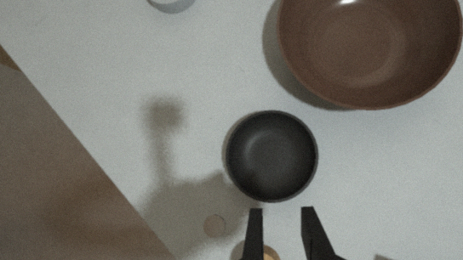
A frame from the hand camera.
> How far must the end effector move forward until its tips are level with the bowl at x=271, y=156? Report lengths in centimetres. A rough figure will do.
Moving straight along its axis, the tool tip reaches the level of the bowl at x=271, y=156 after 13 cm.
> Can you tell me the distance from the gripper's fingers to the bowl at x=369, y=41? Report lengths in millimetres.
Measured from the fingertips, the bowl at x=369, y=41 is 237 mm away.
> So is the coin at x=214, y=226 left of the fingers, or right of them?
Relative to my fingers, the coin at x=214, y=226 is on my left.
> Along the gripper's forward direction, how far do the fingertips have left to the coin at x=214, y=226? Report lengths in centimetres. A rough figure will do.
The approach depth from the fingertips to the coin at x=214, y=226 is about 10 cm.
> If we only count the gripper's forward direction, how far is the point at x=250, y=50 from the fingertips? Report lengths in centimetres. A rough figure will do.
The forward distance from the fingertips along the gripper's axis to the point at x=250, y=50 is 18 cm.
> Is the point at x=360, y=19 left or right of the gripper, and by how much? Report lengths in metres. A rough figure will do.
To be in line with the point at x=360, y=19, the fingertips should slide 0.10 m to the right.
